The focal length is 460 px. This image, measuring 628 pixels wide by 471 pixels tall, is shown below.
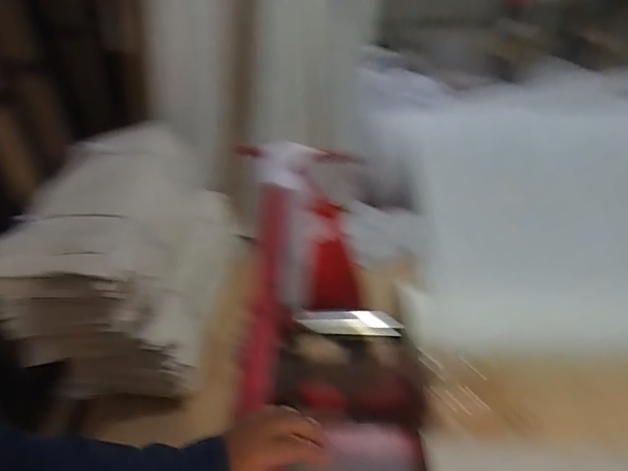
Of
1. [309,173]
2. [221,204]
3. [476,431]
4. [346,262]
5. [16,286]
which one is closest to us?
[476,431]

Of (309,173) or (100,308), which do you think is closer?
(309,173)

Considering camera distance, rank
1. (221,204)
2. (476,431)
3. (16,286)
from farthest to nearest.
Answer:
(221,204) > (16,286) > (476,431)

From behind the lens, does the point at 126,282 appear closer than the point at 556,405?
No

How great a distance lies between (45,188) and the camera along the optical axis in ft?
5.311

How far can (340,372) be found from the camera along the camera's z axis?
66.5 centimetres

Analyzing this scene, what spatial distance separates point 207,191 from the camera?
7.093 ft

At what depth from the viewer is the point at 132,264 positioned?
1328 mm

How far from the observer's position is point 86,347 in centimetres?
141.2

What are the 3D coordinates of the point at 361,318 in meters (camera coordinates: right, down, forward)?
(0.085, 0.153, 0.859)

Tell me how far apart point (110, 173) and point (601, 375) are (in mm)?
1611

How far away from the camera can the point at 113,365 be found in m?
1.500

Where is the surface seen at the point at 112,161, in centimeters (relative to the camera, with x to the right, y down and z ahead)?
(-77.3, -28.6, 172.0)

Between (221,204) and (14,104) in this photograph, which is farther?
(221,204)

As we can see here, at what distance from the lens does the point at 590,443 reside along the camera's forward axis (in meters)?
0.614

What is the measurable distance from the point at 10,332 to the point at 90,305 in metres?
0.320

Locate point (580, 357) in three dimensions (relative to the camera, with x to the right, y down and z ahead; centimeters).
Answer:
(35.8, 16.5, 65.1)

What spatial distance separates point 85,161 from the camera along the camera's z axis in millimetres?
1719

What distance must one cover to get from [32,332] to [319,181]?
101.8 cm

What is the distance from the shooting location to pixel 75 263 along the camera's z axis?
50.72 inches

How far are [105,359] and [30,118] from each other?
34.21 inches

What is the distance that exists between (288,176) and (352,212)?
1.269 m

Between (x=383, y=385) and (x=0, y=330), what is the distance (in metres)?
1.306
